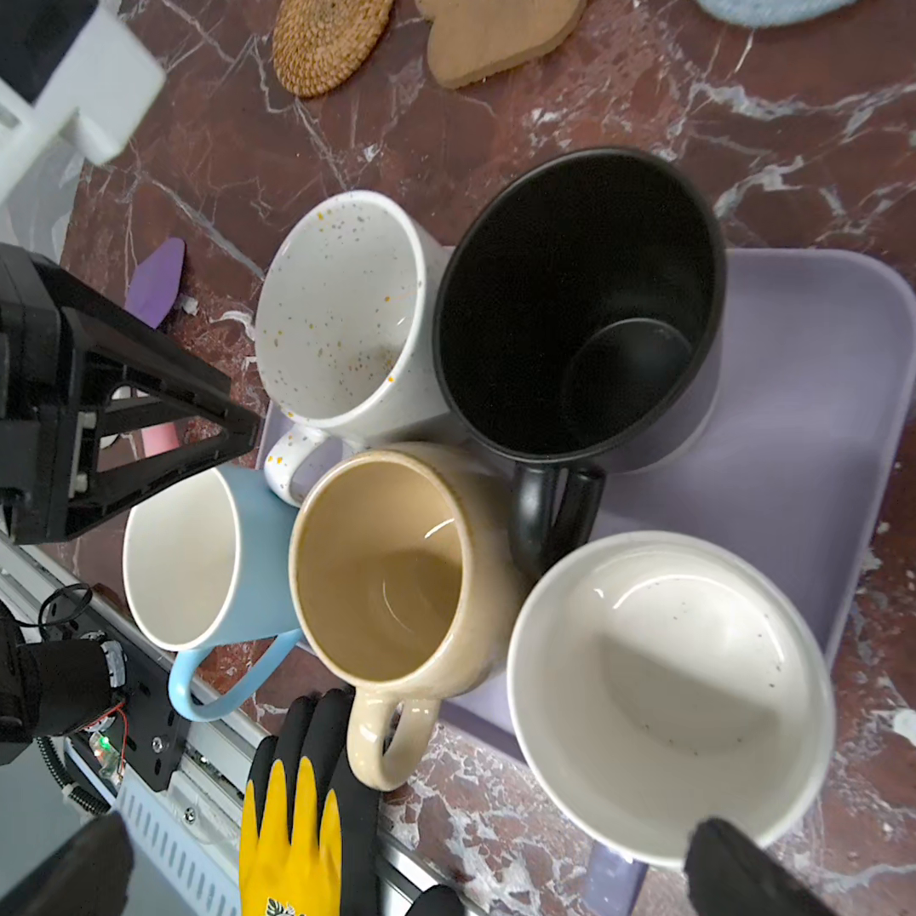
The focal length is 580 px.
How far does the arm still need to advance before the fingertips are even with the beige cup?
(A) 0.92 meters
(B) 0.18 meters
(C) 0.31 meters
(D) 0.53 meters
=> (B) 0.18 meters
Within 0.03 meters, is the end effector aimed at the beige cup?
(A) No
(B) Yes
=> (A) No
